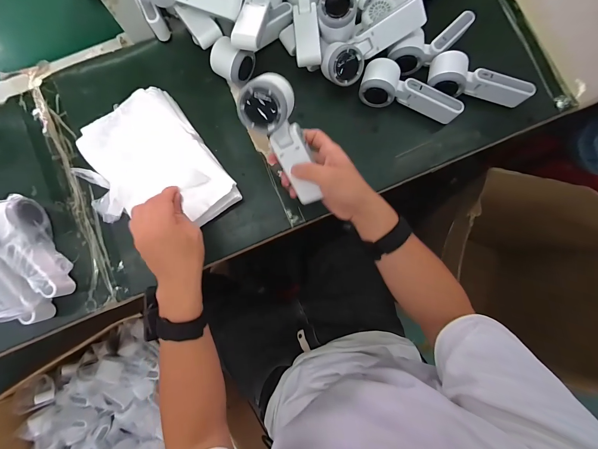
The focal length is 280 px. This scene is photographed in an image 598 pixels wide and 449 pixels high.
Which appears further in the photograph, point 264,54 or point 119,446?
point 119,446

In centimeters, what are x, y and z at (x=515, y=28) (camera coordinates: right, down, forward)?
(39.4, -35.6, 51.7)

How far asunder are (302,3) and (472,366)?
1.873 feet

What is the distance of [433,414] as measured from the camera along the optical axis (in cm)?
28.6

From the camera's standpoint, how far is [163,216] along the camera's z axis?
338 millimetres

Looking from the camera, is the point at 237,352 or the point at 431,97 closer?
the point at 431,97

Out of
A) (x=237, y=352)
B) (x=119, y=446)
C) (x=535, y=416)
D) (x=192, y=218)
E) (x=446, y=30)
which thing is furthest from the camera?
(x=119, y=446)

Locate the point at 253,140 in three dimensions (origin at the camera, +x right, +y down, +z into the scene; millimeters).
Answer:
(-76, -142, 480)

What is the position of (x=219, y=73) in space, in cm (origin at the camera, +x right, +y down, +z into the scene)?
(-12.9, -24.7, 46.3)

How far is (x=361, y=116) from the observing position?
0.499 metres

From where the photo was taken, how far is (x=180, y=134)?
44.5 centimetres

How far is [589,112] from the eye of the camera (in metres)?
0.636

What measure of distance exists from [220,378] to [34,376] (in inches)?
28.53

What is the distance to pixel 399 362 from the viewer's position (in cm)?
46.0

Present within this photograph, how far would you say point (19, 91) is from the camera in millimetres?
501

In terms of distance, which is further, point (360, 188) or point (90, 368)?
point (90, 368)

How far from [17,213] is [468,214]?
32.31 inches

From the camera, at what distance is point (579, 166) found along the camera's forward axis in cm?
71.5

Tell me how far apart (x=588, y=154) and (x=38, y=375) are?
4.861 feet

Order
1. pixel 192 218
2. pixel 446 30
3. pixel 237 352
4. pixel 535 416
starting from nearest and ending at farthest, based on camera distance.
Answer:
pixel 535 416 → pixel 192 218 → pixel 446 30 → pixel 237 352

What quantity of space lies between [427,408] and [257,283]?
0.838m

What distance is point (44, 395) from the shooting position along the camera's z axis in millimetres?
742

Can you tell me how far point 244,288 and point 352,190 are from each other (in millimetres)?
829
